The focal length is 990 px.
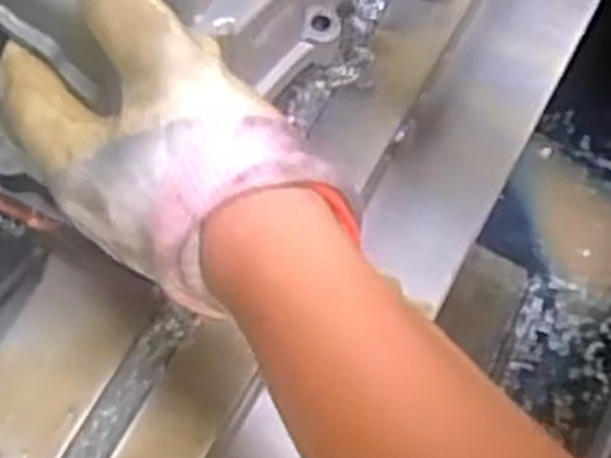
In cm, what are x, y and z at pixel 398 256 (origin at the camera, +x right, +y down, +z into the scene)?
(6.2, 1.9, 68.4)

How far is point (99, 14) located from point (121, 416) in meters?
0.250

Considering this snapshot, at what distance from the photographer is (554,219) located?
1129 millimetres

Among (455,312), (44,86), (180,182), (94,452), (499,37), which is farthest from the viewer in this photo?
(455,312)

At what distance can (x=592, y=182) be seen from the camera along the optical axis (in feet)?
3.797

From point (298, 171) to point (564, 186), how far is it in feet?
2.852

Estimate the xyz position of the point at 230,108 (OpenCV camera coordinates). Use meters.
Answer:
(-0.025, -0.041, 0.334)

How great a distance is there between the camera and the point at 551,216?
3.709ft

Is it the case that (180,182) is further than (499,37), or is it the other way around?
(499,37)

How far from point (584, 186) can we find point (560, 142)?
65 millimetres

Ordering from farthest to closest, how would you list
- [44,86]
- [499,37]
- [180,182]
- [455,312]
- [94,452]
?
[455,312], [499,37], [94,452], [44,86], [180,182]

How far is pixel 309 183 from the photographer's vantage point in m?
0.332

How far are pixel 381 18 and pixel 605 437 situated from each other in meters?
0.444

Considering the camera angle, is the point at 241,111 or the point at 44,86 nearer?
the point at 241,111

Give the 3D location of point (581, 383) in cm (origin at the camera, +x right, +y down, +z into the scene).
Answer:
(27.8, 15.8, 104.3)

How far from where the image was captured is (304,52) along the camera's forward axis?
0.549 meters

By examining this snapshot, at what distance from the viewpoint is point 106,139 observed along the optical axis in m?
0.348

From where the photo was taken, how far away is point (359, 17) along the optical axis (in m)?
0.658

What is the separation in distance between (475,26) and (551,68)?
0.216ft

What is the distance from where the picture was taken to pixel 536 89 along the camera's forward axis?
2.511 feet

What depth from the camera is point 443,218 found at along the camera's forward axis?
0.704 m

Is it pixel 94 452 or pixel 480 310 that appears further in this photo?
pixel 480 310
